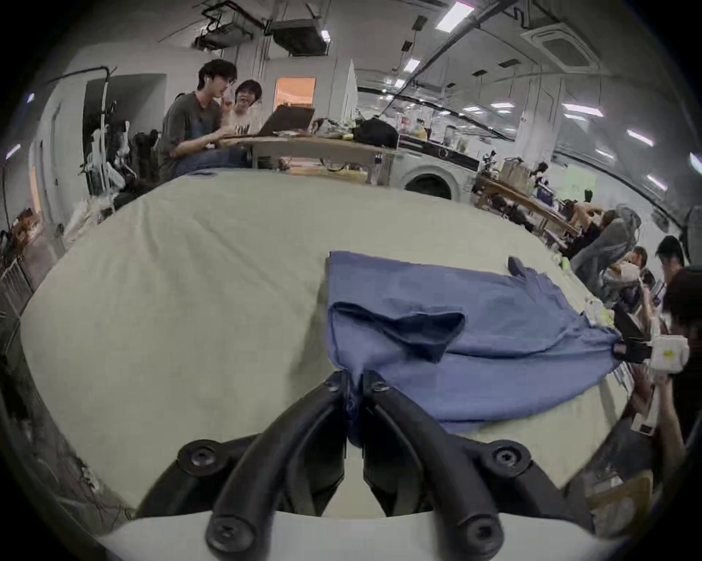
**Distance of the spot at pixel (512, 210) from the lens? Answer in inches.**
127.6in from the camera.

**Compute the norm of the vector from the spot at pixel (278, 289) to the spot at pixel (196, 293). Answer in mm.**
Straight line: 122mm.

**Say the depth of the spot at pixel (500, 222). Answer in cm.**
Its depth is about 91.3cm.

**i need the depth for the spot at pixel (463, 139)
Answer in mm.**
I'd estimate 1106mm.

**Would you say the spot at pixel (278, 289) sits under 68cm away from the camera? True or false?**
True

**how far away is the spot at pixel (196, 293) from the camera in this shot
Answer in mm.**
I'd estimate 237mm.

